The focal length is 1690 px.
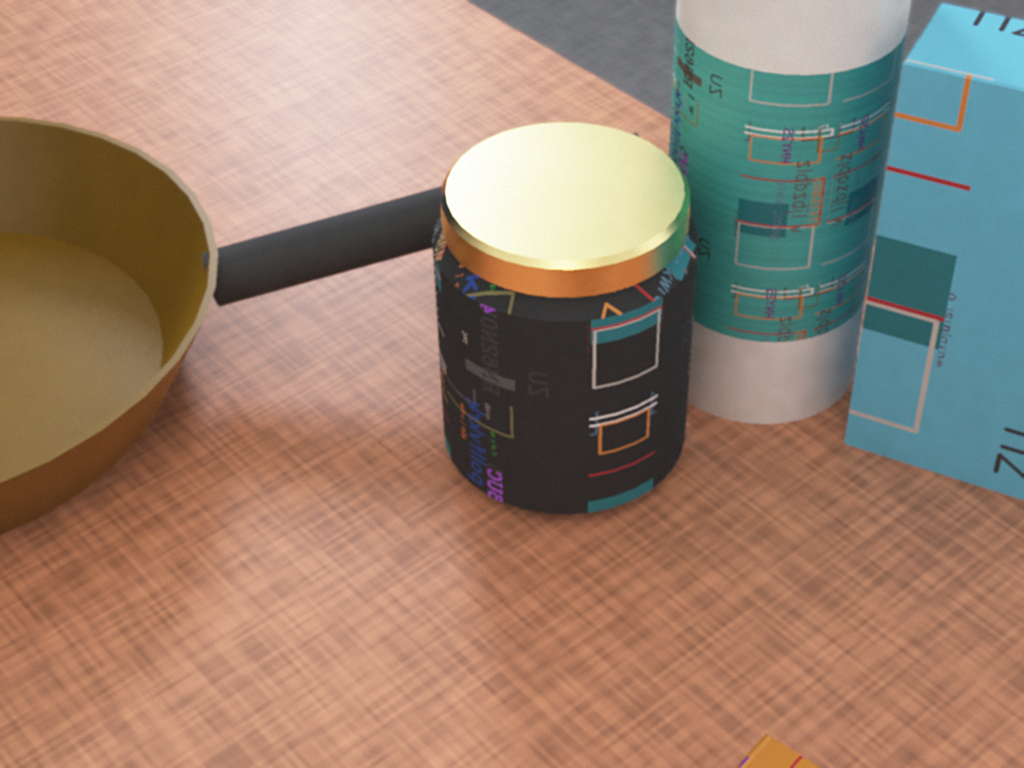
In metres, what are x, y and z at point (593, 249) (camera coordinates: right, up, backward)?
(0.025, 0.042, -0.527)

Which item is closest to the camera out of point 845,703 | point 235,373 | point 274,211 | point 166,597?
point 845,703

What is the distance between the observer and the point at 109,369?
656 mm

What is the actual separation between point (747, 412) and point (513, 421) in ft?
0.351

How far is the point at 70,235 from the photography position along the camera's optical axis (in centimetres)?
71.6

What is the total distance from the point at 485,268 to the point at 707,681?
0.492 feet

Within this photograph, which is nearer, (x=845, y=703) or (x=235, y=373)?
(x=845, y=703)

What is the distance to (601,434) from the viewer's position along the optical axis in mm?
567

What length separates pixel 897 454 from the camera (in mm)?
613

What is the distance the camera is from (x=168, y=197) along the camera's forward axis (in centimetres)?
68.1

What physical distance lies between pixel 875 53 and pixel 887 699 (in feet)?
0.671

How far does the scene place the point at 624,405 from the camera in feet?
1.844

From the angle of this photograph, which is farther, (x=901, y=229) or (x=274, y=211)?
(x=274, y=211)

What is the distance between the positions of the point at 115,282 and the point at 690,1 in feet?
0.923

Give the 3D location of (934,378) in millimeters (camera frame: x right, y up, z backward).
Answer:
(146, 2, -584)

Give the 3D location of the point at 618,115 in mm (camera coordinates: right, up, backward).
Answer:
(50, 126, -791)

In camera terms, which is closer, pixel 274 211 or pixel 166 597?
pixel 166 597

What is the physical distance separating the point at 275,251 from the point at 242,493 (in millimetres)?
95

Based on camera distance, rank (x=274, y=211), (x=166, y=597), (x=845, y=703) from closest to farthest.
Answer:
(x=845, y=703) → (x=166, y=597) → (x=274, y=211)

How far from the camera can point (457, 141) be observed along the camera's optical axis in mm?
777

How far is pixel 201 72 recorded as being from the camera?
2.713 ft

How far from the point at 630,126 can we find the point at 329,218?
19.5 cm

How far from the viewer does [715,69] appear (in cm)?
54.4
